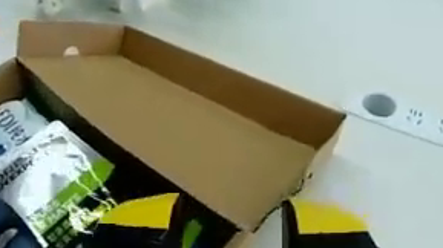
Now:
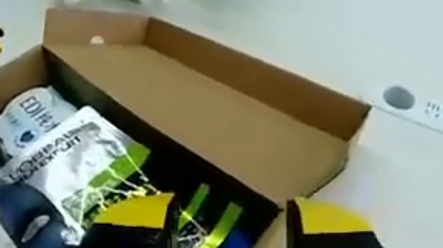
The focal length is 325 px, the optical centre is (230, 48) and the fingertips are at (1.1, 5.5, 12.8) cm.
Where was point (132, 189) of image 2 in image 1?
[97, 202]
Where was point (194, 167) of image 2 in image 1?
[154, 183]
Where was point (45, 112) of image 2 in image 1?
[17, 125]
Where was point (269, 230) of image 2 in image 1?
[229, 244]
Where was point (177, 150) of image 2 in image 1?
[137, 166]
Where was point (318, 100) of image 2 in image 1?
[292, 109]
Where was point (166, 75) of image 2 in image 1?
[139, 86]
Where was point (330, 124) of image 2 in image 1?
[304, 134]
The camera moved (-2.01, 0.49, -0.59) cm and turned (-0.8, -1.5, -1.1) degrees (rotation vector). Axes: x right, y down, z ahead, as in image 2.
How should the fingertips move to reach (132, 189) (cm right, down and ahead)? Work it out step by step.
In image 1: (97, 202)
Lens distortion: too large to triangulate
Depth ≈ 18.8 cm
Right of the camera ≈ -6.3 cm
Down from the camera ≈ 9.0 cm
Offset = (right, down, depth) − fingertips = (-6.3, 9.0, 18.8) − (1.1, 5.5, 12.8) = (-7.4, 3.5, 6.0) cm
Is that point where the fingertips would close? no
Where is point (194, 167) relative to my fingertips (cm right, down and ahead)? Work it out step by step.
In image 1: (154, 183)
Lens distortion: too large to triangulate
Depth ≈ 19.1 cm
Right of the camera ≈ -2.2 cm
Down from the camera ≈ 7.4 cm
Offset = (right, down, depth) − fingertips = (-2.2, 7.4, 19.1) − (1.1, 5.5, 12.8) = (-3.3, 1.9, 6.3) cm
Is that point where the fingertips would close? no
